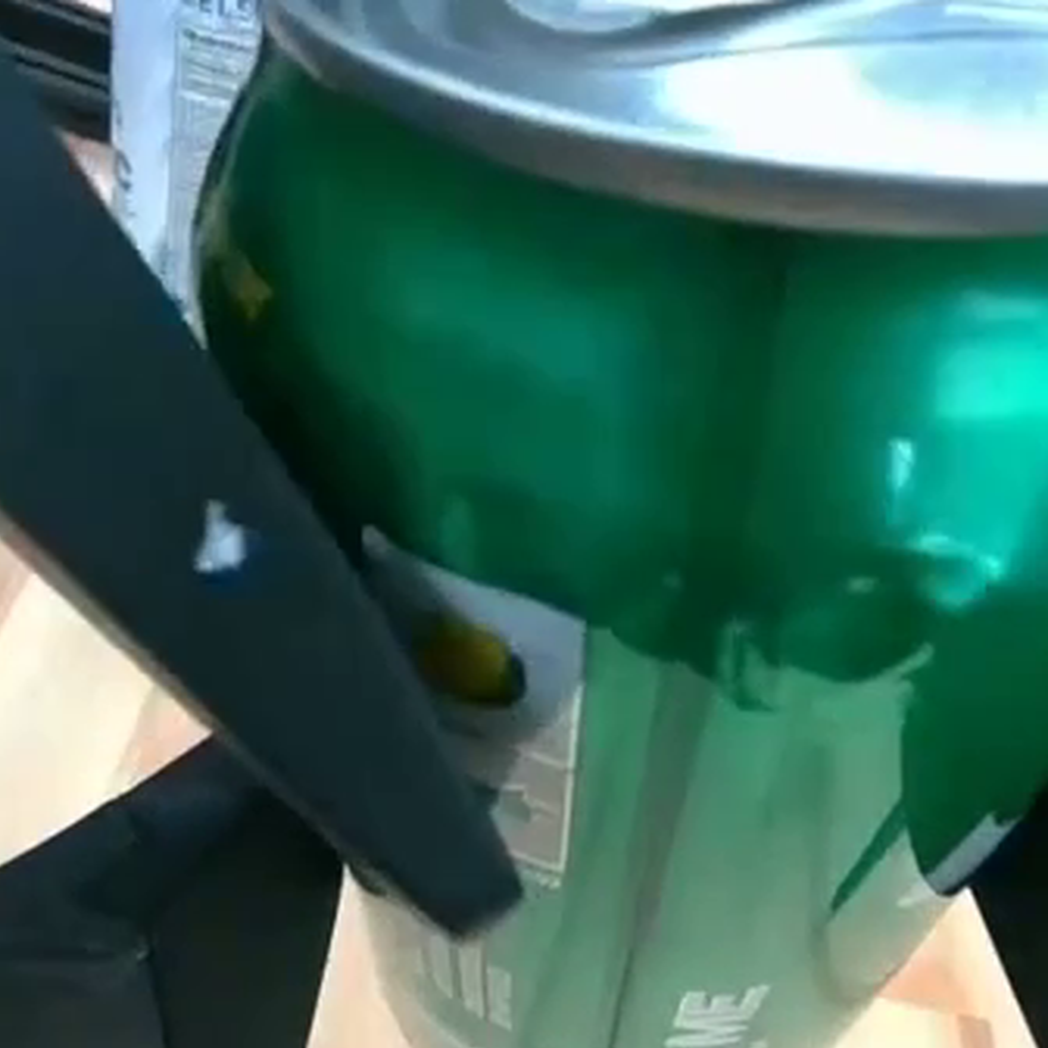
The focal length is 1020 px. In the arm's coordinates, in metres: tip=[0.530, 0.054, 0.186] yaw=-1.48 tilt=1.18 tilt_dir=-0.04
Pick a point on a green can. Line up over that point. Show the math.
Green can: pixel (756, 310)
Going straight down, the gripper lands: below the image
Gap right in the image ≈ -0.021 m
Gap up in the image ≈ -0.021 m (measured parallel to the ground, though from here the point appears above the landing spot)
Image right, in the arm's axes = (cos(yaw), sin(yaw)) = (cos(-1.48), sin(-1.48)) = (0.091, -0.996)
Image up, in the arm's axes = (-sin(yaw), cos(yaw)) = (0.996, 0.091)
Move = gap right * image right + gap up * image up = -0.021 * (0.091, -0.996) + (-0.021) * (0.996, 0.091) = (-0.023, 0.019) m
New position = tip + move = (0.530, 0.054) + (-0.023, 0.019) = (0.507, 0.073) m
Distance to move = sqrt((-0.023)^2 + 0.019^2) = 0.030 m
Lined up already (within 0.02 m)? 0.030 >= 0.02, so no
